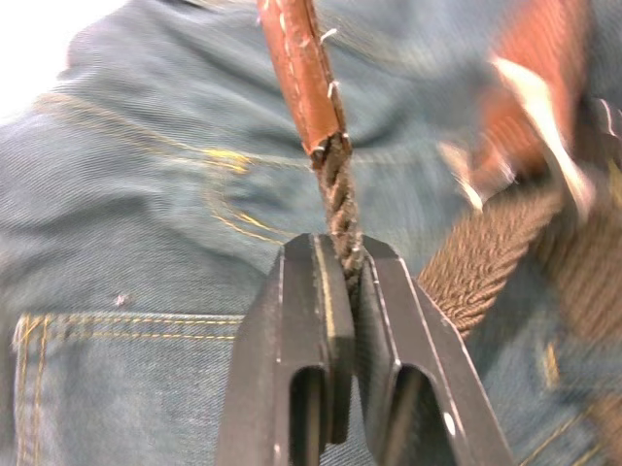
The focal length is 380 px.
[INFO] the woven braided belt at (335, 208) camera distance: 78 mm
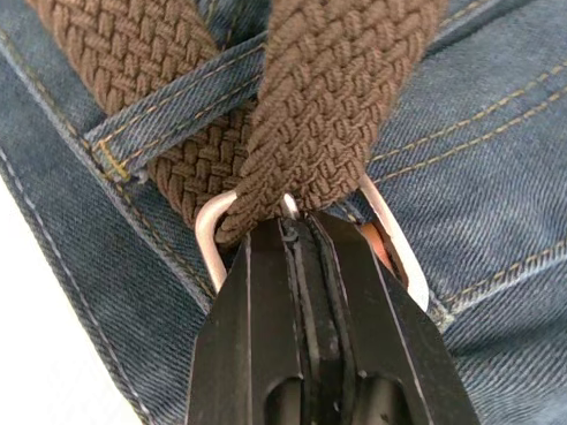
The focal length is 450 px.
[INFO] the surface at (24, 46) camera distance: 109 mm
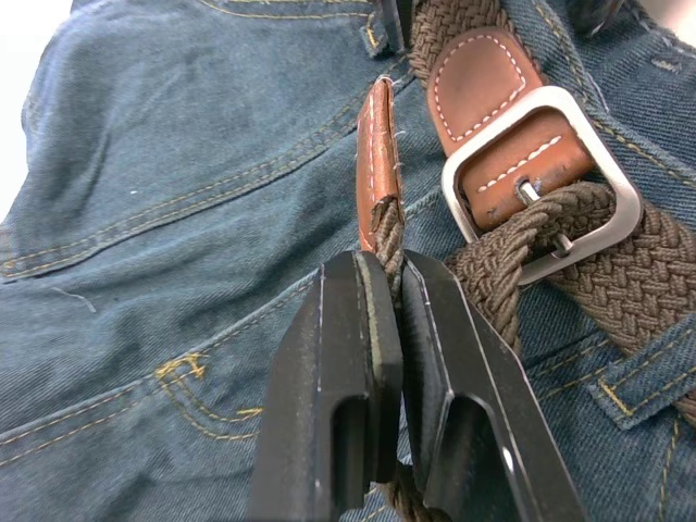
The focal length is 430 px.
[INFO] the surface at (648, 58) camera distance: 115 mm
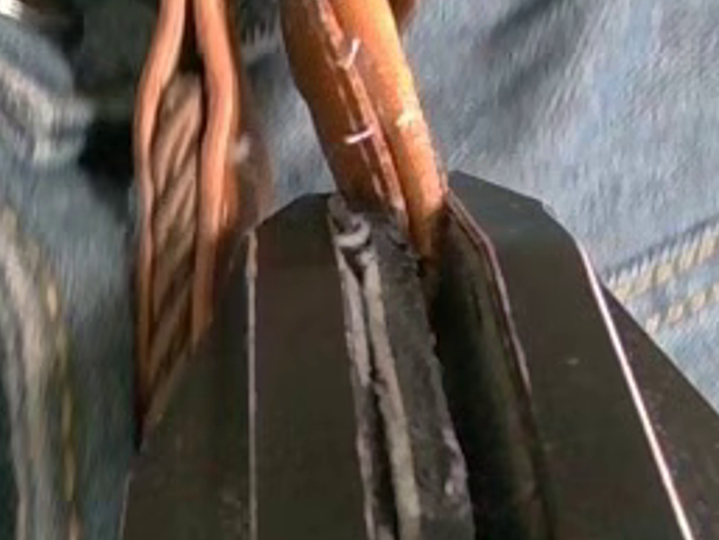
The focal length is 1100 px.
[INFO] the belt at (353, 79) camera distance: 86 mm
